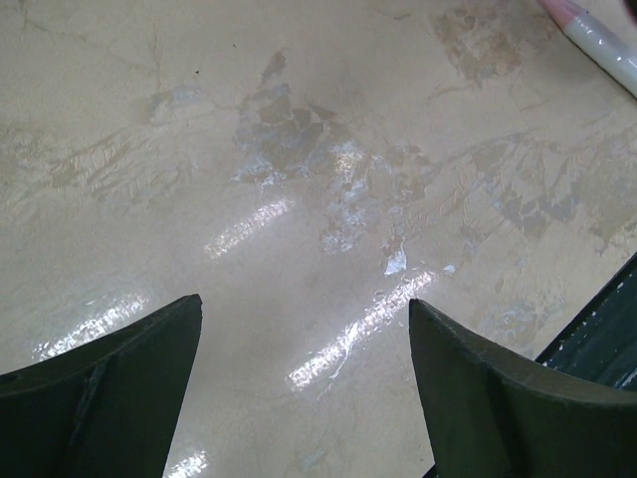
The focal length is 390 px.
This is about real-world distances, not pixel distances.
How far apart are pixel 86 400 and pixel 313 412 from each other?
230mm

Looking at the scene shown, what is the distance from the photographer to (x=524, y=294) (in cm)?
33.6

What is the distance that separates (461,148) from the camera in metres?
0.34

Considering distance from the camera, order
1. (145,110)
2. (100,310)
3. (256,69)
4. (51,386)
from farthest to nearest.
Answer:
(256,69), (145,110), (100,310), (51,386)

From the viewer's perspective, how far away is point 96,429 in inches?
3.11

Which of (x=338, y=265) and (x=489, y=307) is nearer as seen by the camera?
(x=338, y=265)

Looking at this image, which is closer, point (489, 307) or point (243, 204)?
point (243, 204)

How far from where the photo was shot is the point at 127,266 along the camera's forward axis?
0.27 metres

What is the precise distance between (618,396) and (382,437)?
0.847 ft

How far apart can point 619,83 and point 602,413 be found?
1.583ft

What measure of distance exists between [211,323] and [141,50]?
21.4 centimetres

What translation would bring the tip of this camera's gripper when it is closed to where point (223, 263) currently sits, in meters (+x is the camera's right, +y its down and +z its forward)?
(-0.066, -0.009, 0.136)

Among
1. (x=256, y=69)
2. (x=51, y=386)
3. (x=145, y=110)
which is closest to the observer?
(x=51, y=386)

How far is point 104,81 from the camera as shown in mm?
285

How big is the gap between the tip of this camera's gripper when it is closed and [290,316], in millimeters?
146

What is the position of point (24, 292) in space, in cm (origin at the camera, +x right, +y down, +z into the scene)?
(-19.9, 3.3, 25.4)

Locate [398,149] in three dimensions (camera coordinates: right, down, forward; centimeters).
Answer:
(6.3, -7.9, 33.0)

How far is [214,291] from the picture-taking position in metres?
0.28

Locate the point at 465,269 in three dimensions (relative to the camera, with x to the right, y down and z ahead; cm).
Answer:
(11.9, 2.3, 32.7)

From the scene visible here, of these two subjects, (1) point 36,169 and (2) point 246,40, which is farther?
(2) point 246,40

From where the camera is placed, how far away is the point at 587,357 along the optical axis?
335 millimetres

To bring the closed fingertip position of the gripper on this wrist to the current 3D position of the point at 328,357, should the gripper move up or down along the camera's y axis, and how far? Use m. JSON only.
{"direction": "down", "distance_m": 0.062}

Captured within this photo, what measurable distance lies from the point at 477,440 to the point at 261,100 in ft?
0.95

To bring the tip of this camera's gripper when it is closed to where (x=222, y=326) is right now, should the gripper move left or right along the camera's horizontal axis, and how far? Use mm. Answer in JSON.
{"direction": "left", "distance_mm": 65}

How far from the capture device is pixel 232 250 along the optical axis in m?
0.29

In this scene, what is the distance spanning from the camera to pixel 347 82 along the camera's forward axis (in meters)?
0.33

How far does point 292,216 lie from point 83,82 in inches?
7.17
